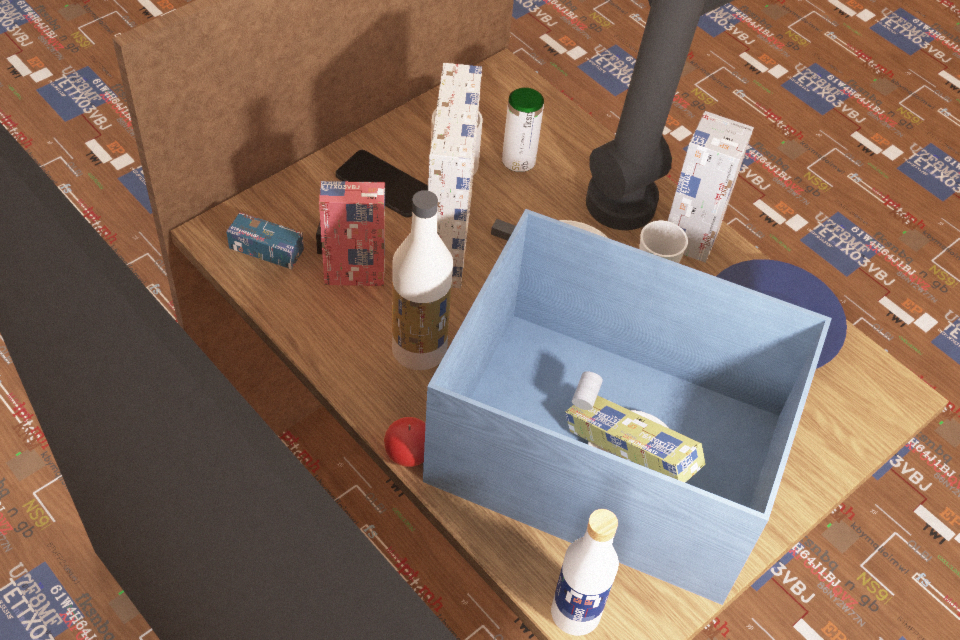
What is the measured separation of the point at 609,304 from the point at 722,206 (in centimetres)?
23.6

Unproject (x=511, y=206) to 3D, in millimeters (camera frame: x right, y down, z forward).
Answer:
(48, -172, 1840)

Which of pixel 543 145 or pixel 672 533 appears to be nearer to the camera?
pixel 672 533

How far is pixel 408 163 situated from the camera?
1.880 meters

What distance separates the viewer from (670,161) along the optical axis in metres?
1.769

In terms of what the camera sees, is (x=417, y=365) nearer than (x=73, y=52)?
Yes

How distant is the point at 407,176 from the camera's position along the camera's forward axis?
72.92 inches

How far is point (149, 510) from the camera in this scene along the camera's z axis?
146.7cm

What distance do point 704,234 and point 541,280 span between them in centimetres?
28.2

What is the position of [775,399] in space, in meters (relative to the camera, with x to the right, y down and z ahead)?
(0.393, 0.106, 1.614)

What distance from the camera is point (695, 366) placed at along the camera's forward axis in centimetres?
163.0

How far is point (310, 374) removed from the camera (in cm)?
163.4

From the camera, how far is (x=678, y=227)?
170.3 centimetres

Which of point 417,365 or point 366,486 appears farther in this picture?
point 366,486

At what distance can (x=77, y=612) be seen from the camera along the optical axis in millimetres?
2159

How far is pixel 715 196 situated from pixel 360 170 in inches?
21.25

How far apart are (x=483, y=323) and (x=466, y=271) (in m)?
0.252
